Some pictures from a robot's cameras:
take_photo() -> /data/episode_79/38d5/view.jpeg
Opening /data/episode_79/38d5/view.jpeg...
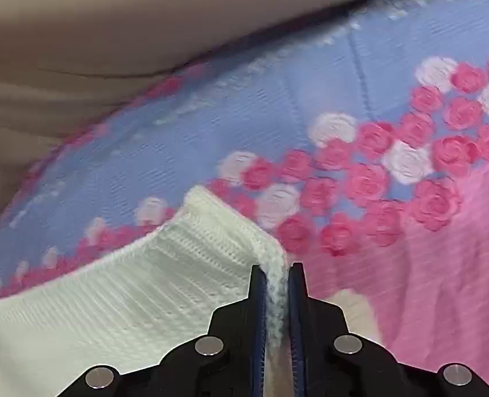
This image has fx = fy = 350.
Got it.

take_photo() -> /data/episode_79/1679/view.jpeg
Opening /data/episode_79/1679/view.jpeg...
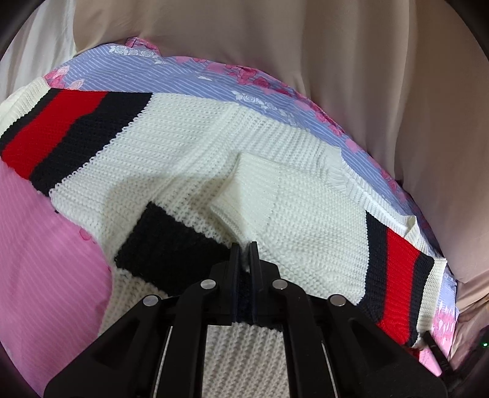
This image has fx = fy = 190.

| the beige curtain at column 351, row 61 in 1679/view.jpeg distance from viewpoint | 0.20 m |
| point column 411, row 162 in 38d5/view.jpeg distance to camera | 0.23 m |
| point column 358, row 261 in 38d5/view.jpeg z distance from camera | 0.22 m |
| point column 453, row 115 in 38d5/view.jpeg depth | 0.23 m |
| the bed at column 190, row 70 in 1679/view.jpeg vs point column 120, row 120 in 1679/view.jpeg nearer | point column 120, row 120 in 1679/view.jpeg |
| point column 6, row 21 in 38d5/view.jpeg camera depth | 0.30 m |
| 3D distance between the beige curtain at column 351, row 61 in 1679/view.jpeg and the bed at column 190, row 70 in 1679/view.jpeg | 0.25 m |
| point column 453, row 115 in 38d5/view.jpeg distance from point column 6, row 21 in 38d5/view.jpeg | 0.47 m |
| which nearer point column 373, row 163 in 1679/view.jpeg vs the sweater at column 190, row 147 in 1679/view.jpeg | the sweater at column 190, row 147 in 1679/view.jpeg |
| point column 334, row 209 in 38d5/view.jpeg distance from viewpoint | 0.25 m |
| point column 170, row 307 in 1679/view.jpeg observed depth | 0.07 m |
